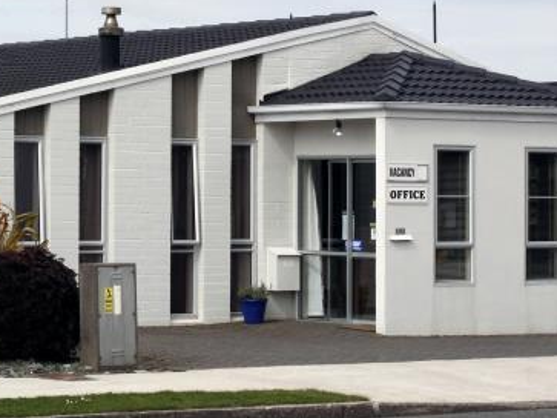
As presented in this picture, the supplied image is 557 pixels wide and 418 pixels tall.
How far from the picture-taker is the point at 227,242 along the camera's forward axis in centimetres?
2631

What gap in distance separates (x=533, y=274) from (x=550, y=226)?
0.71 m

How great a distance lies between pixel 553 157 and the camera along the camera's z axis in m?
26.1

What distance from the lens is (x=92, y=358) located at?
18793 mm

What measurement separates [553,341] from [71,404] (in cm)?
1013

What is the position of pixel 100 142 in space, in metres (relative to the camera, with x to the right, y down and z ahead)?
(-2.40, -0.90, 25.25)

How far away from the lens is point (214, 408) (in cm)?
1558

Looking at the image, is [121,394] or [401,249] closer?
[121,394]

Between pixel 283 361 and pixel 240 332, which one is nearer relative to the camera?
pixel 283 361

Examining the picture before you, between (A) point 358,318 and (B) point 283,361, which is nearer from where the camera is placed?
(B) point 283,361

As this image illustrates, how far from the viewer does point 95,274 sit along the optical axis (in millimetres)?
18813

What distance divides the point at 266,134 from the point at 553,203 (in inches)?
162

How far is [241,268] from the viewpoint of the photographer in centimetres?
2669

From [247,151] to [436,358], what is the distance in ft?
21.3

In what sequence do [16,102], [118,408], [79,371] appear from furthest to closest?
[16,102] → [79,371] → [118,408]

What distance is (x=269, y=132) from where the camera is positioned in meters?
26.7

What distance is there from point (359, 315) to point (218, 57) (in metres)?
4.06

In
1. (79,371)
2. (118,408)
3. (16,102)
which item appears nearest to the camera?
(118,408)

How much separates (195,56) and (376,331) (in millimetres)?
4542

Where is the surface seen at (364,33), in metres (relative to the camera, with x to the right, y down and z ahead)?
(1.28, -2.61, 27.90)

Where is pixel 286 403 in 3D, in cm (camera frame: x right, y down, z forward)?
(6, 164, 1604)

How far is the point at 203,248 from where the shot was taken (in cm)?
2604

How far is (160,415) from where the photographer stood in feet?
50.2
